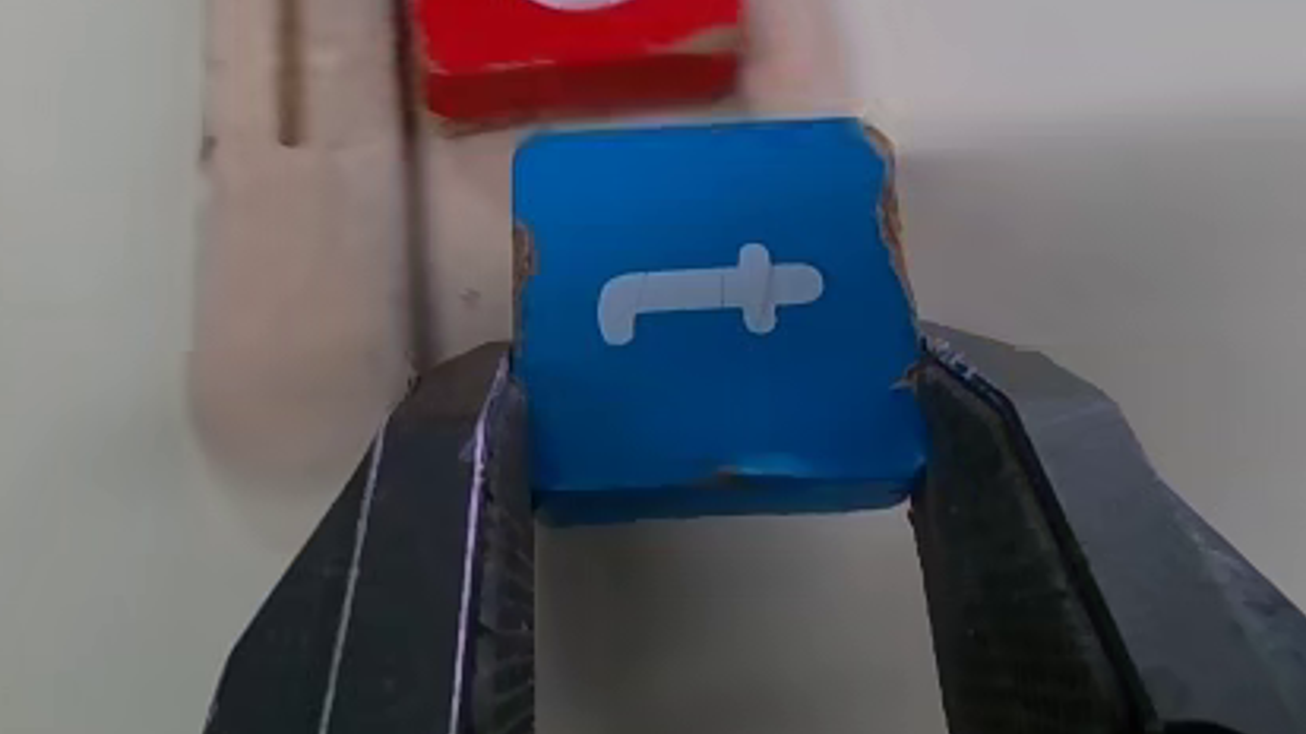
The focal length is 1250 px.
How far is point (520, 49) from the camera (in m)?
0.111
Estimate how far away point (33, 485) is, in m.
0.104
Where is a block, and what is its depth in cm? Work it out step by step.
Location: (713, 330)
Opposite edges: (518, 329), (913, 311)
Apparent size = √((913 - 518)² + (329 - 311)²) = 395 px
Real size ≈ 2.9 cm
Depth = focal length · real size / apparent size = 1250 · 2.9 / 395 = 9.2 cm
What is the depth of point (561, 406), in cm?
9.0
